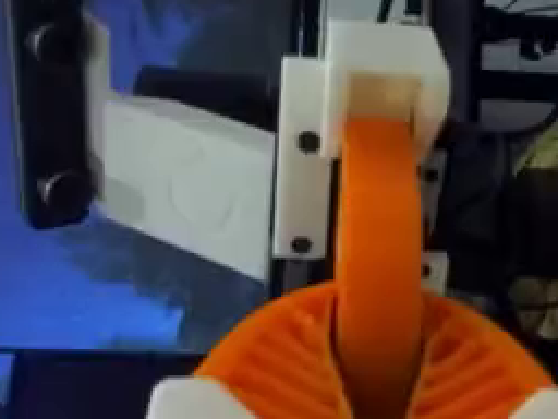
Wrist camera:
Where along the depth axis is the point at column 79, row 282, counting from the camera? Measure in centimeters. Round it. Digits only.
252
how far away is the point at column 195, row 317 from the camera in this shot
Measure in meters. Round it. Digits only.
2.45
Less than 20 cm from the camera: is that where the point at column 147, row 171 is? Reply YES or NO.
NO
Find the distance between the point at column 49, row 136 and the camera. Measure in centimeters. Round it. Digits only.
34
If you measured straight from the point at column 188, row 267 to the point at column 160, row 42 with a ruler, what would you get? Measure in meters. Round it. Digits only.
0.79
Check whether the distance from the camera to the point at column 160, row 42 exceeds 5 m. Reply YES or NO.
NO
